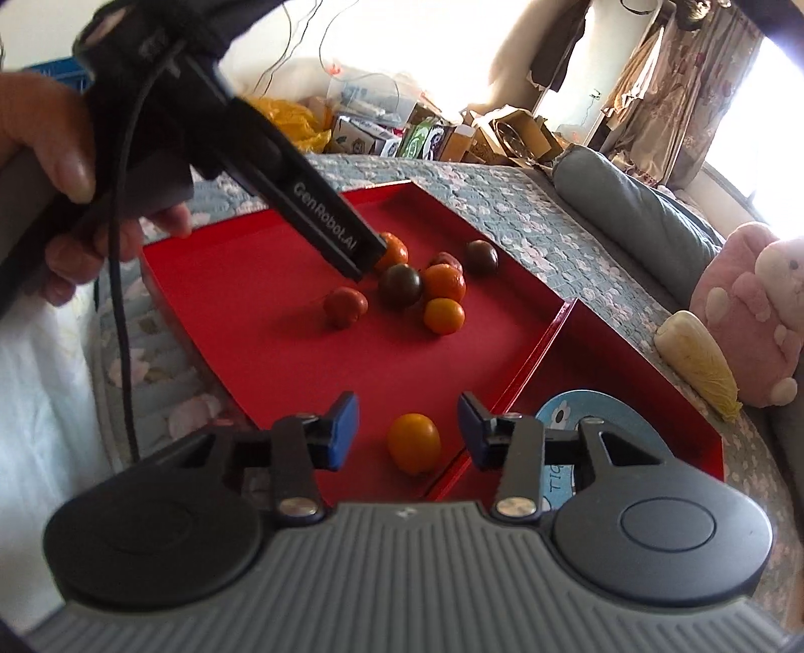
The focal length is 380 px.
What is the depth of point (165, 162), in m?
0.113
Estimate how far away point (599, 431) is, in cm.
8.0
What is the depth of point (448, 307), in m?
0.302
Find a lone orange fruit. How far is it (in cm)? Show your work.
Location: (413, 442)
Edges: (389, 453), (440, 436)
Apparent size = √((440 - 389)² + (453 - 436)²) = 54 px
Real size ≈ 3.1 cm
Depth = focal length × real size / apparent size = 380 × 3.1 / 54 = 21.8 cm
